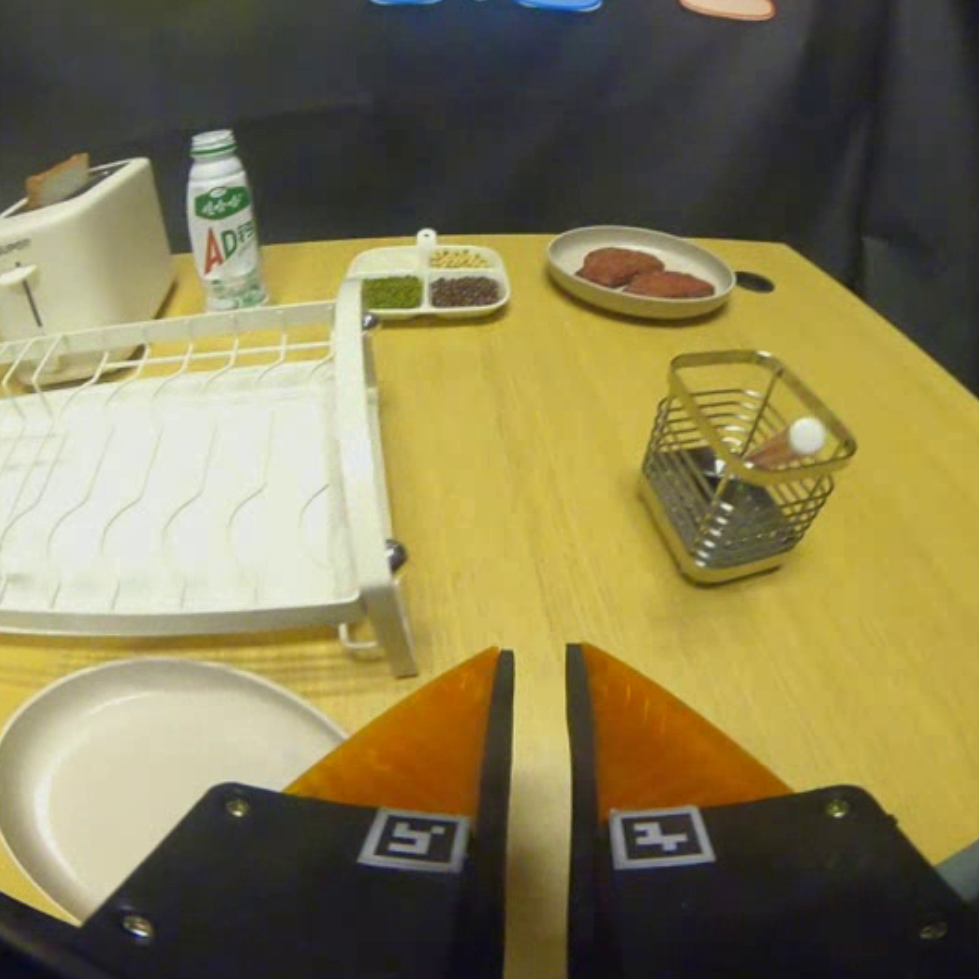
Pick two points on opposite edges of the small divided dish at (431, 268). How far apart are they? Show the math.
Physical size ≈ 15.9 cm
Opposite edges: (346, 276), (506, 271)
Apparent size = sqrt((506 - 346)^2 + (276 - 271)^2) = 160 px
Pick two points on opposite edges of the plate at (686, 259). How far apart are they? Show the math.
Physical size ≈ 19.5 cm
Opposite edges: (548, 257), (730, 287)
Apparent size = sqrt((730 - 548)^2 + (287 - 257)^2) = 184 px
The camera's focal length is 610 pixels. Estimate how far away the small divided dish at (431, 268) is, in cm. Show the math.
Depth = focal length * physical size / apparent size = 610 * 15.9 / 160 = 60.6 cm
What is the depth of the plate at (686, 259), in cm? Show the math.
Depth = focal length * physical size / apparent size = 610 * 19.5 / 184 = 64.6 cm
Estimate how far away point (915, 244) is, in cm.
87.2
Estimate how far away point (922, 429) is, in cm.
40.1
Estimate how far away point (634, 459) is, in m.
0.37
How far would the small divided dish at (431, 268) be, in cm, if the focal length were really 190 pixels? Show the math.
Depth = focal length * physical size / apparent size = 190 * 15.9 / 160 = 18.9 cm
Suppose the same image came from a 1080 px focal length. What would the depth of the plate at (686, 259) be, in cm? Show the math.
Depth = focal length * physical size / apparent size = 1080 * 19.5 / 184 = 114.5 cm
